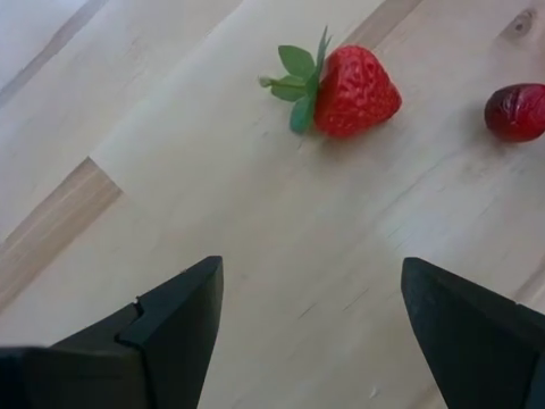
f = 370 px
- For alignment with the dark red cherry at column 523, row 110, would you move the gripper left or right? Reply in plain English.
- Aligning the TCP with the dark red cherry at column 523, row 110 requires a shift to the right.
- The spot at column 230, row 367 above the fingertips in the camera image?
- No.
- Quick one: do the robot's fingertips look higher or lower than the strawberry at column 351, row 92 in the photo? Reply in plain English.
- In the photo, the robot's fingertips appear lower than the strawberry at column 351, row 92.
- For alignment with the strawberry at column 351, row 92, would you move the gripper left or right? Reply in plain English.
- Aligning the TCP with the strawberry at column 351, row 92 requires a shift to the right.
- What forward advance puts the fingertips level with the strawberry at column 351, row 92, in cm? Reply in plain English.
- The fingertips would come level with the strawberry at column 351, row 92 after a forward move of 3.2 centimetres.
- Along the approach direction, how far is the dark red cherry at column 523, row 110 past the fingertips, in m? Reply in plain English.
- In the gripper's forward direction, the gap from the tips to the dark red cherry at column 523, row 110 measures 0.035 metres.
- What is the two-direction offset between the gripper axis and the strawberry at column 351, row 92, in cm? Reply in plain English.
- Aligning the claw with the strawberry at column 351, row 92 in gripper coordinates takes 1.3 centimetres right and 5.0 centimetres up.
